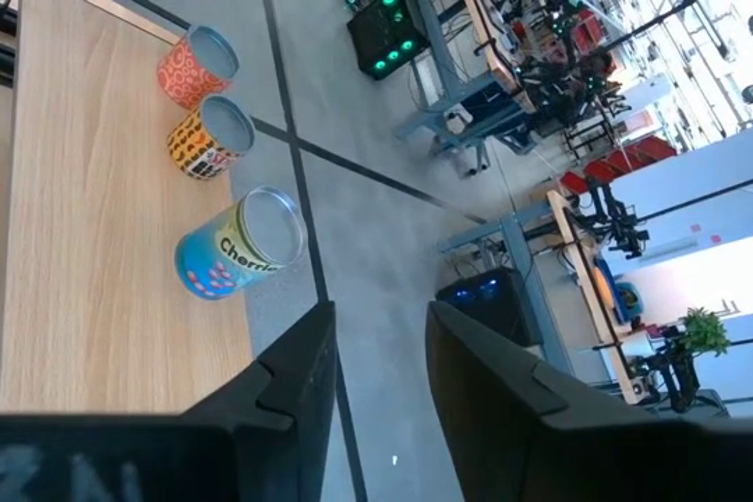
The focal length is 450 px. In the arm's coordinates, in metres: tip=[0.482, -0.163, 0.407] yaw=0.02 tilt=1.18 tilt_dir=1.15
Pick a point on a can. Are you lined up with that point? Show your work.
Can: pixel (248, 243)
Going straight down, the gripper lands at: (14, 462)
Gap right in the picture ~ 0.075 m
Gap up in the picture ~ 0.152 m
Picture right, in the arm's axes = (cos(yaw), sin(yaw)) = (cos(0.02), sin(0.02)) = (1.000, 0.020)
Picture up, in the arm's axes = (-sin(yaw), cos(yaw)) = (-0.020, 1.000)
Move = gap right * picture right + gap up * picture up = 0.075 * (1.000, 0.020) + 0.152 * (-0.020, 1.000) = (0.072, 0.153) m
New position = tip + move = (0.482, -0.163) + (0.072, 0.153) = (0.554, -0.010) m
Distance to move = sqrt(0.072**2 + 0.153**2) = 0.169 m
Lined up (within 0.02 m)? 0.169 >= 0.02, so no
